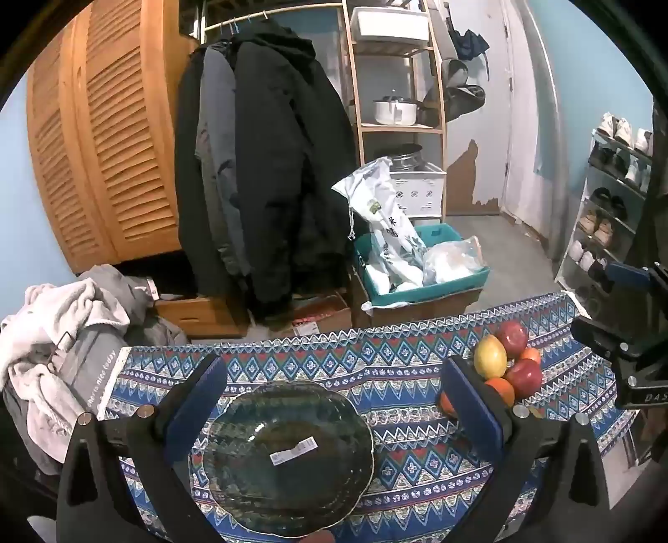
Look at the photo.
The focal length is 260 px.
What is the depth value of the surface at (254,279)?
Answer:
~24.6 inches.
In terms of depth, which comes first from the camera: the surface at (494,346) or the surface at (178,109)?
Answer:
The surface at (494,346).
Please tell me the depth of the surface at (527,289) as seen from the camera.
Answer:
~41.0 inches.
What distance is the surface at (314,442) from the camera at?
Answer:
~13.0 inches.
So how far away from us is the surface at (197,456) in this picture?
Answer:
~12.0 inches.
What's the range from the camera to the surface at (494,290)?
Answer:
~42.0 inches.
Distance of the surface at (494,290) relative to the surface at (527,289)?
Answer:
~8.6 inches.
